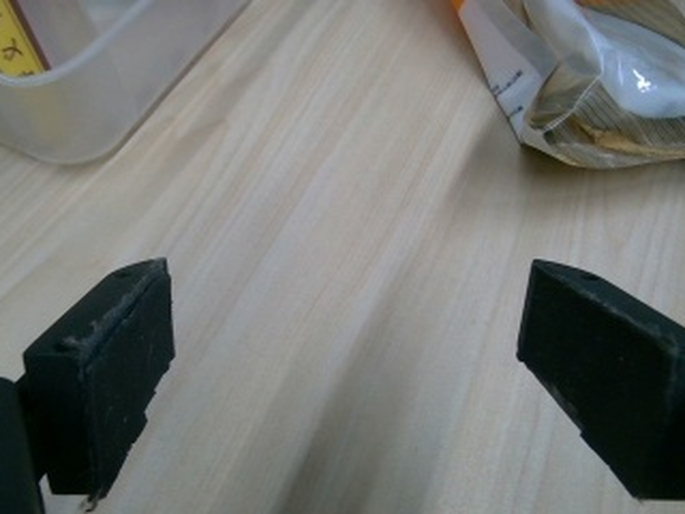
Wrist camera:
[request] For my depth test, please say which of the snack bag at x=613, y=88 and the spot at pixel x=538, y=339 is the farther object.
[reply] The snack bag at x=613, y=88 sits farther back.
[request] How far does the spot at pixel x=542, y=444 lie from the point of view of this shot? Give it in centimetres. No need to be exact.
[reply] Its depth is about 15 cm.
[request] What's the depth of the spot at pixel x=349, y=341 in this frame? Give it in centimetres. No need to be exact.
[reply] Maybe 16 cm.
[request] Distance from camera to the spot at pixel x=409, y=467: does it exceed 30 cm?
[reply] No
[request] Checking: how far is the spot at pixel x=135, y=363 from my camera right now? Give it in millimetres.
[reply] That's 74 mm.
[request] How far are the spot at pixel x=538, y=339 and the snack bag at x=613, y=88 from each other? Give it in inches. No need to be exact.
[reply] roughly 5 in
